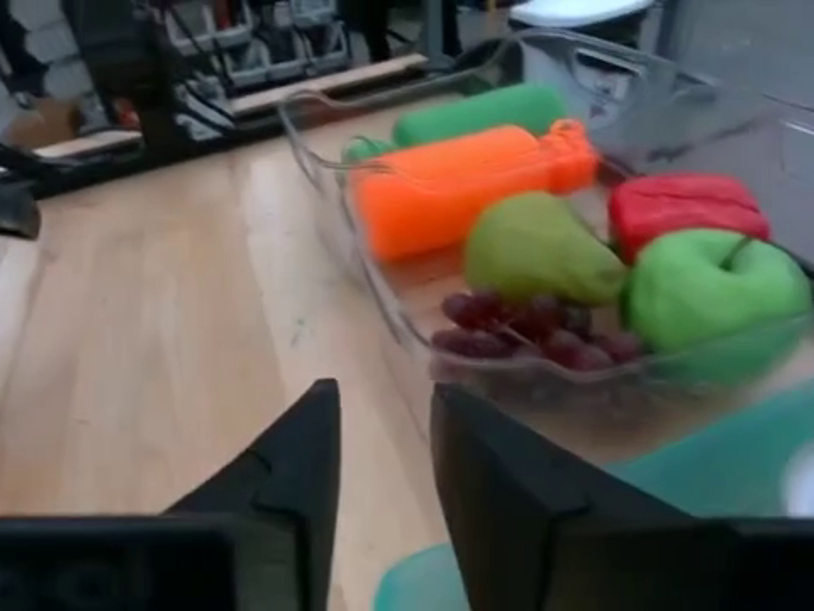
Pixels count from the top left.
If the green apple at (713, 292) is going to bump into the pear at (540, 250) by moving sideways, it has to move which way in the picture, right or left?
Answer: Left
If a plan requires the pear at (540, 250) to be right of the gripper in the camera view, is that requirement met?
Answer: Yes
To hold on to the green apple at (713, 292) with a single half-width crop, which side should I cut away, right or left?
Answer: Left
